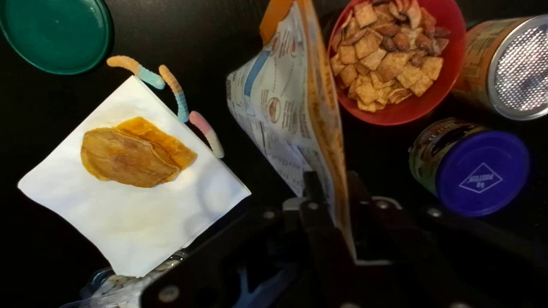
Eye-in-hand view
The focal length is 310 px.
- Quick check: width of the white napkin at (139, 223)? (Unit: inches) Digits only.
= 6.6
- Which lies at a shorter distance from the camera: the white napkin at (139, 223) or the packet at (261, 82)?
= packet
